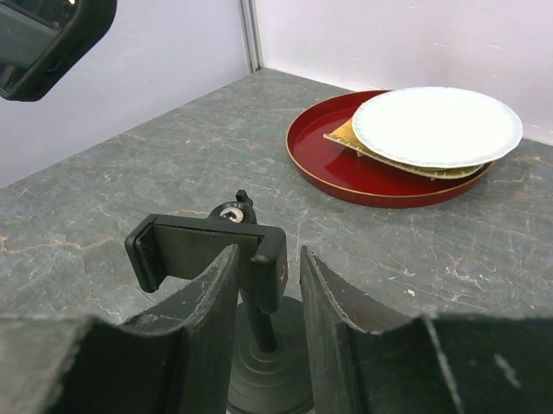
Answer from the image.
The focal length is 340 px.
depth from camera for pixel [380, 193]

roughly 44.3 centimeters

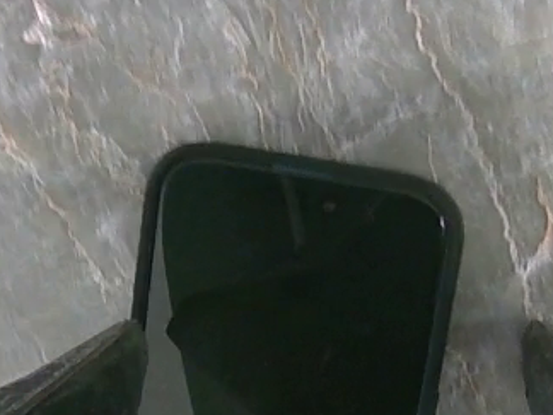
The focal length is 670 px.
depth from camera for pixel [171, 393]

roughly 16.6 centimeters

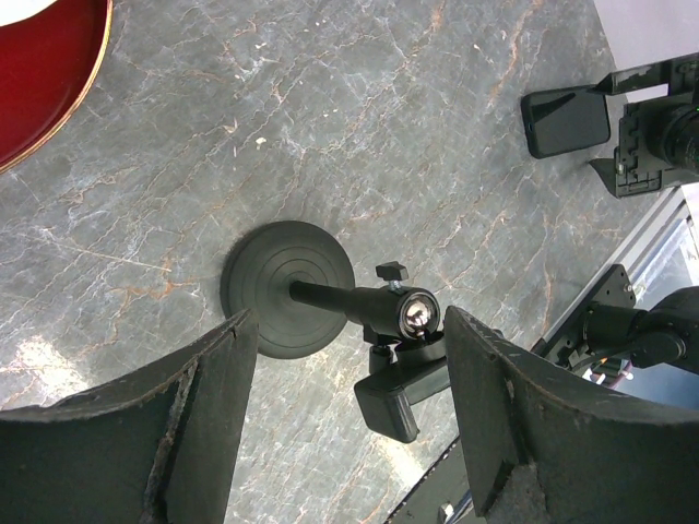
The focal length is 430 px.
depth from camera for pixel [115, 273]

roughly 29.4 centimeters

